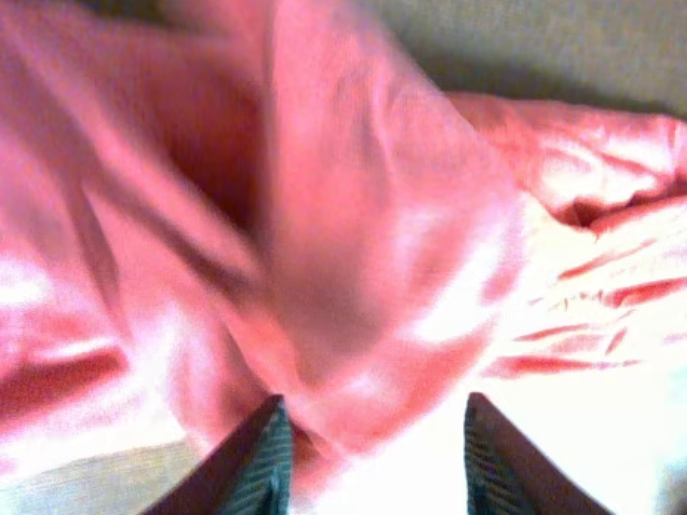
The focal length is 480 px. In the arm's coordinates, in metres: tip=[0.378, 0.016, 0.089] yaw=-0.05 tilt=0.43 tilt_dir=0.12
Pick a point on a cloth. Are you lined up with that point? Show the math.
Cloth: at (228, 221)
Where the gripper would land: (292, 286)
Gap right in the picture ≈ -0.015 m
Gap up in the picture ≈ 0.018 m
Picture right, in the arm's axes = (cos(yaw), sin(yaw)) = (cos(-0.05), sin(-0.05)) = (0.999, -0.050)
Picture up, in the arm's axes = (-sin(yaw), cos(yaw)) = (0.050, 0.999)
Move = gap right · picture right + gap up · picture up = -0.015 · (0.999, -0.050) + 0.018 · (0.050, 0.999) = (-0.014, 0.019) m
New position = tip + move = (0.378, 0.016) + (-0.014, 0.019) = (0.364, 0.035) m
Distance to move = √((-0.014)² + 0.019²) = 0.024 m
Lined up (within 0.02 m)? 0.024 ≥ 0.02, so no
